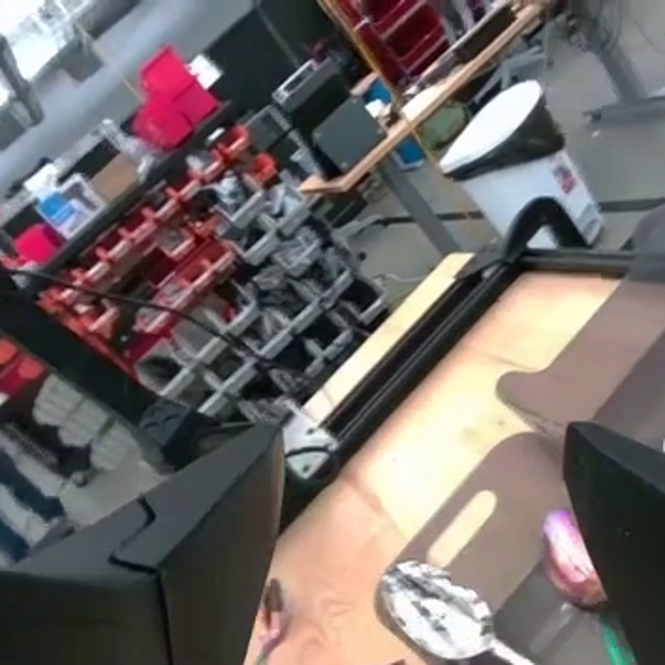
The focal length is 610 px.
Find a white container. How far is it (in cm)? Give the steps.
Pixel: (508, 162)
Endpoints: (476, 202), (569, 157)
Size in pixels = √((569 - 476)² + (202 - 157)²) = 103 px
Real size ≈ 37.7 cm
Distance = focal length · real size / size in pixels = 610 · 37.7 / 103 = 223.3 cm
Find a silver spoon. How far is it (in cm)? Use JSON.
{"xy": [438, 609], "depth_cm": 33.3}
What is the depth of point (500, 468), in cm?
37.1
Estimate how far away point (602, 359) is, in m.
0.448
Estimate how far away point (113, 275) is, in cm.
214.3
